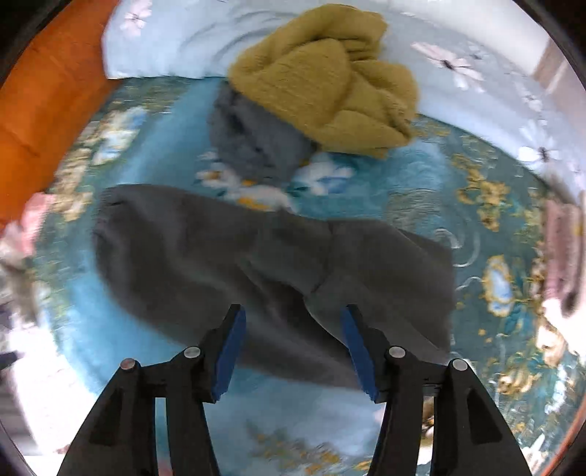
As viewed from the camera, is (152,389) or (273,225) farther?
(273,225)

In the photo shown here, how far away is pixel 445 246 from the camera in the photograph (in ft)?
0.803

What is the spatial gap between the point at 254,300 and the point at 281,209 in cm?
11.5

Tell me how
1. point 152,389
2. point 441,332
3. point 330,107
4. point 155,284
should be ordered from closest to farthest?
point 152,389 < point 441,332 < point 330,107 < point 155,284

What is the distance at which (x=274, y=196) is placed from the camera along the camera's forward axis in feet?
0.962

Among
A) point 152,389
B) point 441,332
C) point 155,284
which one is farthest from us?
point 155,284

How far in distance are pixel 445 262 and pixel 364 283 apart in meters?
0.119

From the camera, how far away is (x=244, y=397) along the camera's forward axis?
8.89 inches

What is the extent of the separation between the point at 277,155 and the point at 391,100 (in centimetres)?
17.3

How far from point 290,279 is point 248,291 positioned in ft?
0.164

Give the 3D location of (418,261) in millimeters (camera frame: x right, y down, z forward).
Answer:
(146, 10, 231)

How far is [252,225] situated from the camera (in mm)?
271

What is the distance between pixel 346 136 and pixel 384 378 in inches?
10.12

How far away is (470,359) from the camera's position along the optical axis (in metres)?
0.199

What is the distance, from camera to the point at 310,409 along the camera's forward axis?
0.700 ft

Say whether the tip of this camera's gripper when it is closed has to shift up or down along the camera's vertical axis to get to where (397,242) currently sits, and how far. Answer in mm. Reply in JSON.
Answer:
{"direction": "up", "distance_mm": 47}

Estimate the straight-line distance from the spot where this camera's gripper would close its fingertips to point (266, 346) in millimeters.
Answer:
126

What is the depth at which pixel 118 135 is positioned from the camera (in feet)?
1.308

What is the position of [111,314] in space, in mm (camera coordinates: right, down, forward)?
(-307, 106, 279)

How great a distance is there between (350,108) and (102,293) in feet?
1.609

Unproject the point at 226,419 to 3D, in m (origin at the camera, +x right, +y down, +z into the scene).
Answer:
(-0.084, 0.213, 0.218)

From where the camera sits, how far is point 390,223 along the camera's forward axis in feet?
0.860

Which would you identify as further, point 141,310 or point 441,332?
point 141,310

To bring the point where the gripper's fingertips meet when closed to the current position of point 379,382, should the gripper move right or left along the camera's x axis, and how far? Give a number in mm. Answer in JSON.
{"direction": "right", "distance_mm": 30}

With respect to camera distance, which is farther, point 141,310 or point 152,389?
point 141,310

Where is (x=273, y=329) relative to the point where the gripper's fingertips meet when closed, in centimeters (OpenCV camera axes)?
(-2.2, 4.7, 10.3)

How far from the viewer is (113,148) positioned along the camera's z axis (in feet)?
1.269
